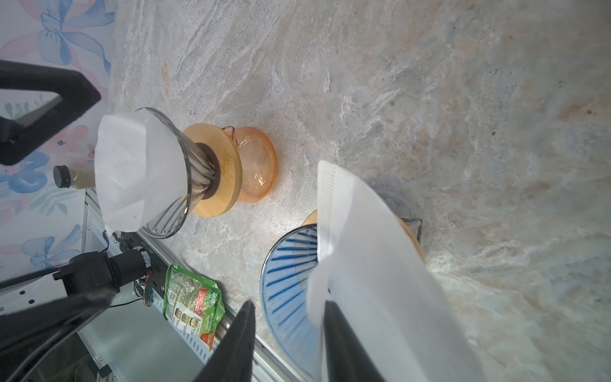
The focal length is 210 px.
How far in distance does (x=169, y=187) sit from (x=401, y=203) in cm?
23.1

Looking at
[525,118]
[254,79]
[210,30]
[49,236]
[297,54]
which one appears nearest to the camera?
[525,118]

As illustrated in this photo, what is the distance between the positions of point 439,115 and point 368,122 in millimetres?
68

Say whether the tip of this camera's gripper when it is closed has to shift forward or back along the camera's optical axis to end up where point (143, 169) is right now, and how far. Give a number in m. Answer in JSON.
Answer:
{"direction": "forward", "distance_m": 0.058}

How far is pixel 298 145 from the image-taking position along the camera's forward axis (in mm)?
292

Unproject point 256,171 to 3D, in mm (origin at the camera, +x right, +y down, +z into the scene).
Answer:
(-49, -27, 322)

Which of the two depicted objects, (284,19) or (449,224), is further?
(284,19)

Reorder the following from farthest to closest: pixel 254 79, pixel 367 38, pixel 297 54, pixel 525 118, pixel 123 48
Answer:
1. pixel 123 48
2. pixel 254 79
3. pixel 297 54
4. pixel 367 38
5. pixel 525 118

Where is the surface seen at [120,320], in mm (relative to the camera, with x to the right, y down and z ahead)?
(-471, 340, 600)

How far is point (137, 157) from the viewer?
15.8cm

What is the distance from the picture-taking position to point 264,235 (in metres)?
0.336

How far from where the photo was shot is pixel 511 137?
0.193 m

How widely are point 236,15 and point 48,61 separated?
1.507ft

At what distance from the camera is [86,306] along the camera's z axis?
0.070 meters

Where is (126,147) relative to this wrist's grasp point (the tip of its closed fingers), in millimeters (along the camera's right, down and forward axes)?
(-126, -82, 73)

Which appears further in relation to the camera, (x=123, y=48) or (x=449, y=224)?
(x=123, y=48)

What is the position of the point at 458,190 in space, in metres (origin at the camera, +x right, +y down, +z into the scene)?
(0.171, 0.000, 0.215)

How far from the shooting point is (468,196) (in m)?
0.212

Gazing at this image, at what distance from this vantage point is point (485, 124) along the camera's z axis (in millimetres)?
200

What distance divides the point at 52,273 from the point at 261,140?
0.404 metres

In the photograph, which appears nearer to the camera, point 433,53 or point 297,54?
point 433,53

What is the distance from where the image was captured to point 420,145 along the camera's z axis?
225 mm

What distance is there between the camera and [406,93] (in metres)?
0.226

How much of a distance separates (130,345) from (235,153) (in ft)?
2.234

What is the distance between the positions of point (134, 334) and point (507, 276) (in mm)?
773

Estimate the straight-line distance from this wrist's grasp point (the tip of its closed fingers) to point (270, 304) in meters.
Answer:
0.053

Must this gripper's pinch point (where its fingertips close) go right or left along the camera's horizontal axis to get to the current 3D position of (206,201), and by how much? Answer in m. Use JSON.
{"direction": "left", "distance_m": 0.094}
